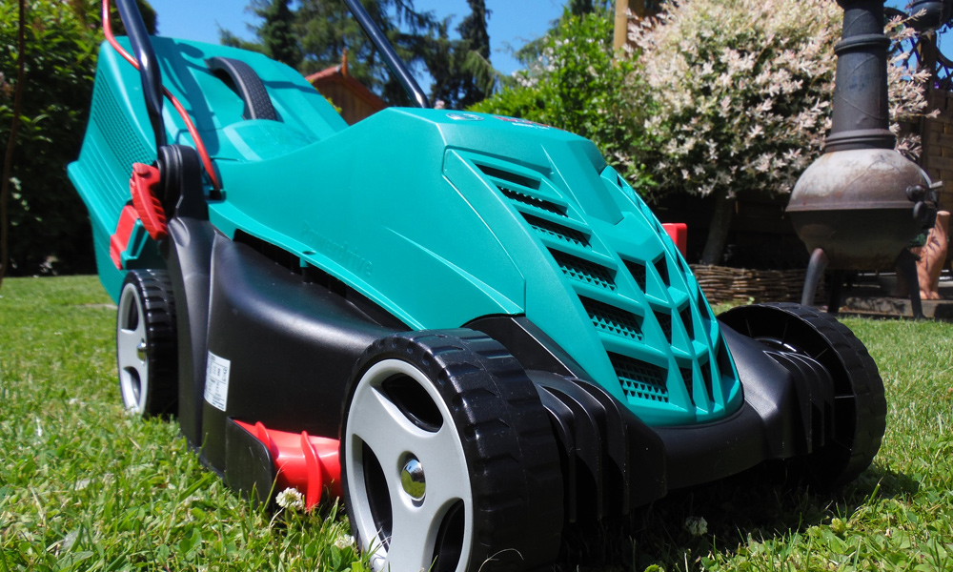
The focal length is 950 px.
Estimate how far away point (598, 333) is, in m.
0.75
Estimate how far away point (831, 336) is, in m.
0.86
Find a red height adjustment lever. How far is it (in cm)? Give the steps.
Location: (302, 461)
Edge pixels: (235, 419), (340, 490)
Size in the image = sqrt((340 - 235)**2 + (490 - 419)**2) = 127 px
True size ~ 10.8 cm
Distance from the camera = focal length * true size / size in the image = 950 * 10.8 / 127 = 80.8 cm
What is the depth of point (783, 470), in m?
0.92
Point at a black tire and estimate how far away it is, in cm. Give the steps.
Location: (844, 379)
Edge pixels: (783, 303), (869, 465)
Size in the image = sqrt((869 - 783)**2 + (465 - 303)**2) = 183 px
True size ~ 16.7 cm
Distance from the camera = focal length * true size / size in the image = 950 * 16.7 / 183 = 86.7 cm
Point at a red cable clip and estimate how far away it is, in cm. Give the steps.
Location: (148, 200)
Edge pixels: (138, 163), (158, 239)
Size in the image = sqrt((158 - 138)**2 + (239 - 163)**2) = 79 px
True size ~ 9.1 cm
Distance from the camera = focal length * true size / size in the image = 950 * 9.1 / 79 = 109.4 cm
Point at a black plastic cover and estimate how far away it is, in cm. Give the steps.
Location: (278, 347)
Edge pixels: (263, 255), (290, 429)
Size in the image = sqrt((290 - 263)**2 + (429 - 255)**2) = 176 px
True size ~ 16.1 cm
Distance from the camera = focal length * true size / size in the image = 950 * 16.1 / 176 = 86.9 cm
